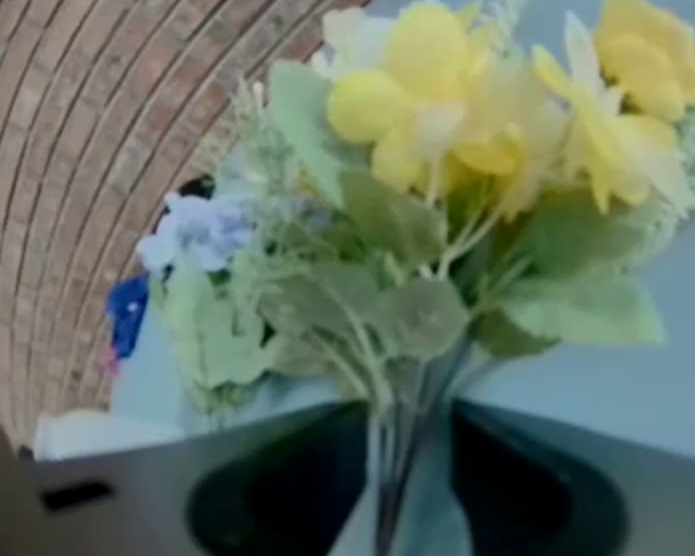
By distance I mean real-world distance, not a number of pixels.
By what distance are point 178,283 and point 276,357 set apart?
7.2 centimetres

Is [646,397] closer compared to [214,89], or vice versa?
[646,397]

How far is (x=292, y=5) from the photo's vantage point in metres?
0.404

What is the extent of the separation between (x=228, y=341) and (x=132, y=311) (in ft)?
1.770

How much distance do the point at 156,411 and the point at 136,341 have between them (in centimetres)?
25.3

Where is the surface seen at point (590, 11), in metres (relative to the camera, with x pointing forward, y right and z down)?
(0.118, 0.161, -0.188)

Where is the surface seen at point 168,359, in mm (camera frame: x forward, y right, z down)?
(378, -238, 108)

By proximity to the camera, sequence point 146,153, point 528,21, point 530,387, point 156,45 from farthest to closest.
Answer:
point 146,153 → point 156,45 → point 528,21 → point 530,387

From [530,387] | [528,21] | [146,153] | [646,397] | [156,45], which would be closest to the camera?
[646,397]

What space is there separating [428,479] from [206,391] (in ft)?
0.441

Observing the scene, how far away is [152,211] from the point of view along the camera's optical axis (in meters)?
0.586

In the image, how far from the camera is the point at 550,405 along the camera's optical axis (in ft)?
0.290

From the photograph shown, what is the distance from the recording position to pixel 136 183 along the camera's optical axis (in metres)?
0.537

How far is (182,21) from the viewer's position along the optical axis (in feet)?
1.240

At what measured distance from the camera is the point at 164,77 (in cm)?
43.1

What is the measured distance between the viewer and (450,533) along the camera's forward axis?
0.092 metres

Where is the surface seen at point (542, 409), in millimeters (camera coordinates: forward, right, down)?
(90, 68, 49)

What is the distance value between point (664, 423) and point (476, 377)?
0.074m

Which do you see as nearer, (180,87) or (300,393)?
(300,393)

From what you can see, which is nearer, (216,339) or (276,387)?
(216,339)

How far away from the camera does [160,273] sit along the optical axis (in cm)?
17.4

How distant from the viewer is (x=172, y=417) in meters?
0.314

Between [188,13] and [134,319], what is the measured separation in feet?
1.821
